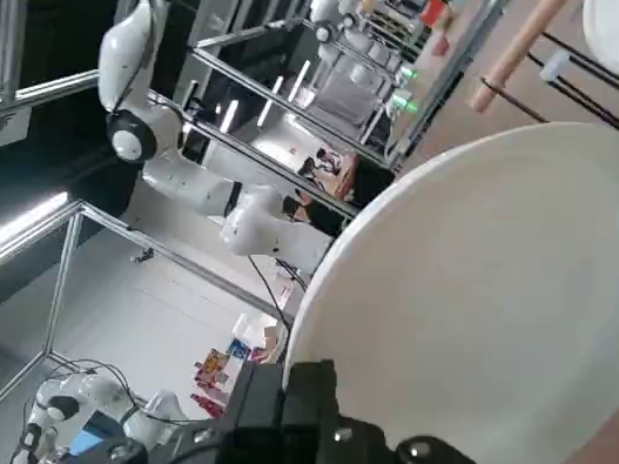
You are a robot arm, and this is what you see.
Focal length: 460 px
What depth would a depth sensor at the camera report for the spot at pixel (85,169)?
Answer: 16.9 feet.
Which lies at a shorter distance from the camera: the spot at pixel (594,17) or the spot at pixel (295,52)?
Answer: The spot at pixel (594,17).
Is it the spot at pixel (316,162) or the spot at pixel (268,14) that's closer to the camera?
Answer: The spot at pixel (268,14).
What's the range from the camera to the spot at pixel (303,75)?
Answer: 23.0 feet.
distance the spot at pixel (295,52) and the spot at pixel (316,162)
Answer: 5.9 feet.
